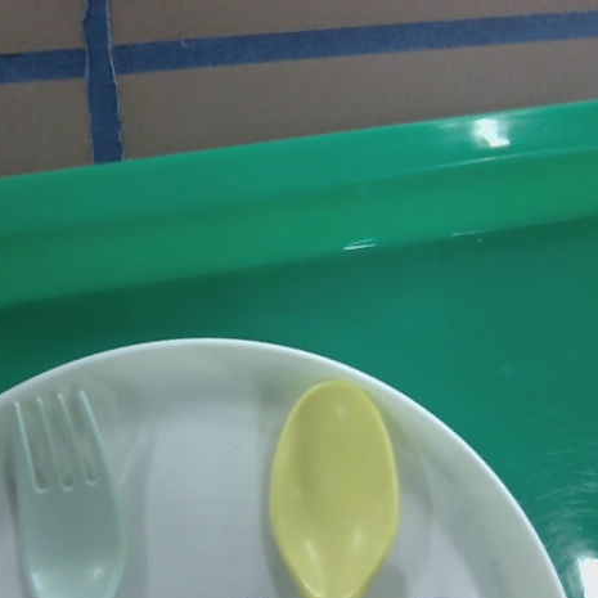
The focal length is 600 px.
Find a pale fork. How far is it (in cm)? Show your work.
Position in the image: (70, 521)
Opposite edges: (17, 511), (116, 499)
Size in the image = √((116 − 17)² + (511 − 499)²) = 100 px
True size ≈ 2.4 cm
Depth = focal length × true size ÷ size in the image = 600 × 2.4 ÷ 100 = 14.4 cm
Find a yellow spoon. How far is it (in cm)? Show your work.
Position in the image: (335, 491)
Opposite edges: (270, 498), (398, 498)
Size in the image = 398 − 270 = 128 px
True size ≈ 3.3 cm
Depth = focal length × true size ÷ size in the image = 600 × 3.3 ÷ 128 = 15.5 cm
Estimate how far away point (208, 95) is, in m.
0.188
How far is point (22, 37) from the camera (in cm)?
18.5
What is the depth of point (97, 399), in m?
0.155
